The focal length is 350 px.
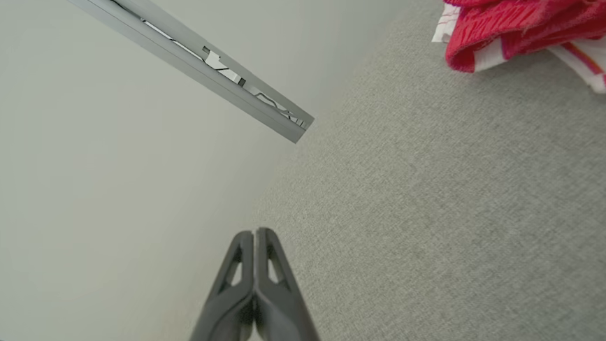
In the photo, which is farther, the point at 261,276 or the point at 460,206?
the point at 460,206

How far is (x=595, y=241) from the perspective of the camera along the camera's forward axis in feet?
0.460

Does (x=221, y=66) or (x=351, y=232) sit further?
(x=221, y=66)

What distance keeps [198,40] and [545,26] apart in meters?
0.569

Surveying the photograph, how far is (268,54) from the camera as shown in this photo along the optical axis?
0.668 meters

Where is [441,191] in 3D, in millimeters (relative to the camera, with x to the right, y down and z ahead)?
(76, 12, 204)

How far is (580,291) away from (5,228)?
0.954 m

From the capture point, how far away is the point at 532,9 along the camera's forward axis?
0.587 feet

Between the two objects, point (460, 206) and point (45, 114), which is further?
point (45, 114)

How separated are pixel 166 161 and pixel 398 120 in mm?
567

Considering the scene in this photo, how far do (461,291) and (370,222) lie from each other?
0.076 metres

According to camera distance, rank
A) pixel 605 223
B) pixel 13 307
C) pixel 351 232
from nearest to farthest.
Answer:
pixel 605 223
pixel 351 232
pixel 13 307

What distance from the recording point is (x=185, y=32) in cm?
62.1

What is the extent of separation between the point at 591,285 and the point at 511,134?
0.272 feet

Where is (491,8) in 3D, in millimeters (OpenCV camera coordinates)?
(99, -86, 208)

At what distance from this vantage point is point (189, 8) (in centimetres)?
60.5

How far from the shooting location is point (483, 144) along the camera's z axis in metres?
0.200

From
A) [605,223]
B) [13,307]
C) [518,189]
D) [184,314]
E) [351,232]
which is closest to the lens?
[605,223]

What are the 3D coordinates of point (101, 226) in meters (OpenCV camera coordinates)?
(-0.469, 0.128, 0.737)

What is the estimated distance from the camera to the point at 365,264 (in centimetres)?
21.5

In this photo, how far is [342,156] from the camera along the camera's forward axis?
309 millimetres

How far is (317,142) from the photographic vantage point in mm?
370

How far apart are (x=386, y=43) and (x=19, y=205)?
0.788m
